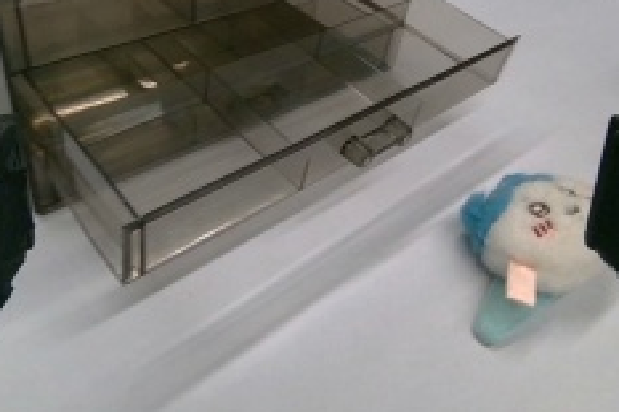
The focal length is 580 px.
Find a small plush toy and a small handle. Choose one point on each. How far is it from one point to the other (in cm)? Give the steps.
Small plush toy: pixel (527, 219), depth: about 23.3 cm
Small handle: pixel (362, 147), depth: about 23.0 cm
Gap in the image plane: about 7.3 cm
Depth gap = 23.3 - 23.0 = 0.3 cm
Distance = sqrt(gap in the image plane^2 + depth gap^2) = sqrt(7.3^2 + 0.3^2) = 7.3 cm
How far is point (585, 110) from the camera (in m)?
0.36
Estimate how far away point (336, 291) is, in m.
0.23
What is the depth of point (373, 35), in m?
0.33
